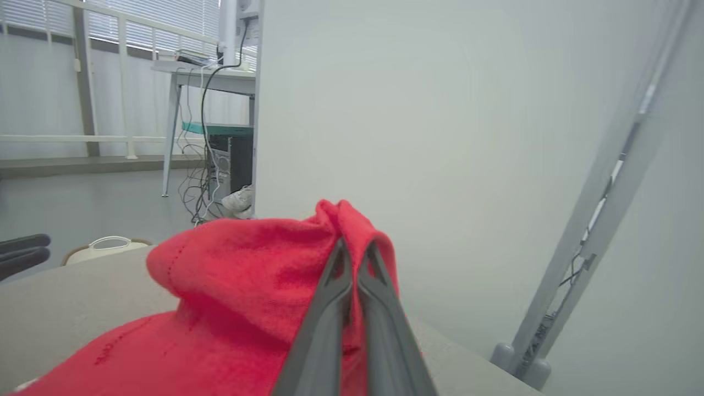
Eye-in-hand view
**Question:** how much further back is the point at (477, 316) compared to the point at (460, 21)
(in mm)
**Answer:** ~90 mm

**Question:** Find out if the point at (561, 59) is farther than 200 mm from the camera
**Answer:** yes

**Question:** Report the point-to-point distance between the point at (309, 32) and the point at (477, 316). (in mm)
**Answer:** ~885 mm

